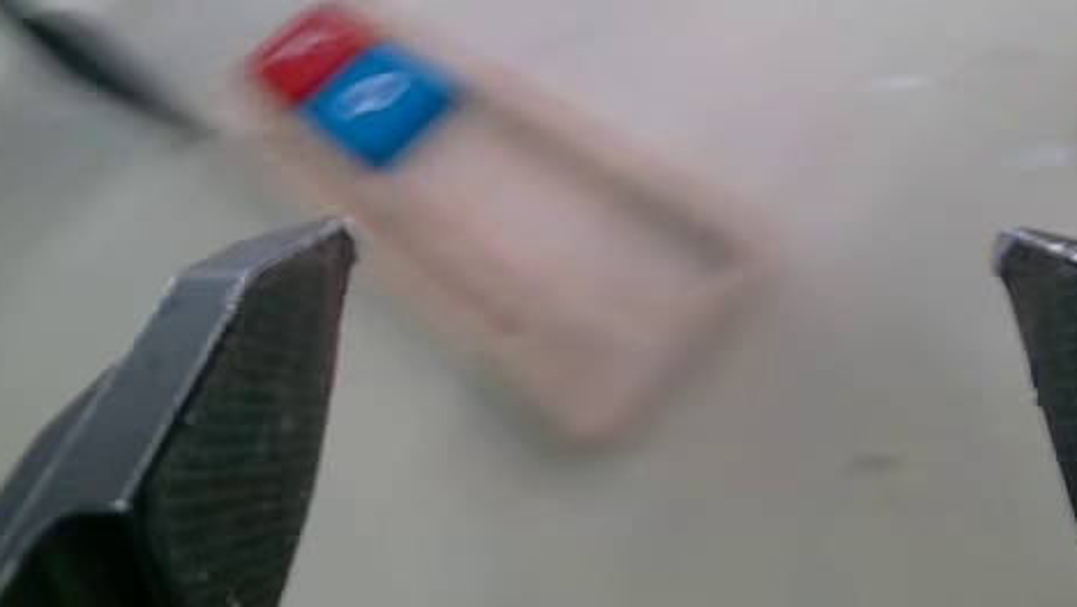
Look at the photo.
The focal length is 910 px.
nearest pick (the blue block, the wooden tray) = the wooden tray
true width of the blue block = 3 centimeters
